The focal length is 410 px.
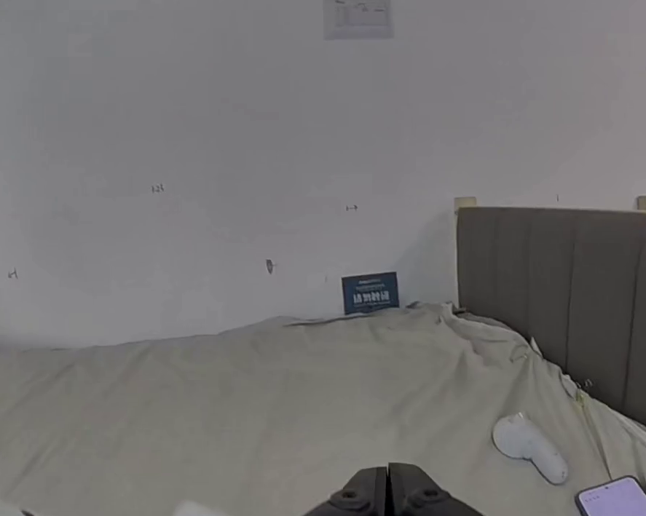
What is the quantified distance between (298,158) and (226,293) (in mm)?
474

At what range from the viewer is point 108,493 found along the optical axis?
1.534 ft

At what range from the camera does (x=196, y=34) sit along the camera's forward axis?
120.6 cm

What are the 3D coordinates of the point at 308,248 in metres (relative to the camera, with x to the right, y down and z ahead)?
(-0.046, -0.030, 1.293)

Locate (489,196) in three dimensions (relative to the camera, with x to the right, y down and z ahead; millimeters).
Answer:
(544, -213, 1284)

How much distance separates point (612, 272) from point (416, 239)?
836 mm

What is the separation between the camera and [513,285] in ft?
2.62

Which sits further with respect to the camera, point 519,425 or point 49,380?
point 49,380

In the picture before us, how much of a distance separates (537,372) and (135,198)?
4.016 feet

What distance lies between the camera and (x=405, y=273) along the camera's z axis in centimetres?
130.9

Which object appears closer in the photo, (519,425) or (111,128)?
(519,425)

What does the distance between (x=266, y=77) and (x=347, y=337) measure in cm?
82.9

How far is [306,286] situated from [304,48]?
758 millimetres

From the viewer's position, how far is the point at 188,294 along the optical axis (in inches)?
50.91

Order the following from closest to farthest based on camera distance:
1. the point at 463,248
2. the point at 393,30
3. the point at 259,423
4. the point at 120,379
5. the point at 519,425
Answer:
1. the point at 519,425
2. the point at 259,423
3. the point at 120,379
4. the point at 463,248
5. the point at 393,30

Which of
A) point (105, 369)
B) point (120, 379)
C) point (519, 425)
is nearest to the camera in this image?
point (519, 425)

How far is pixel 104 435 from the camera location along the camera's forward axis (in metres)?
0.62

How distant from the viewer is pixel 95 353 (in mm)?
1108

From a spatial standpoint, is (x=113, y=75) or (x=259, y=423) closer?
(x=259, y=423)

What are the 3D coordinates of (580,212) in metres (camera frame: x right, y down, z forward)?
(0.399, -0.078, 0.561)

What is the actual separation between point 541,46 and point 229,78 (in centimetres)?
107.8

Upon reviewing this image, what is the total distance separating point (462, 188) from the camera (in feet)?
4.20

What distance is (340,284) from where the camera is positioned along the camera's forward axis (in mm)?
1307
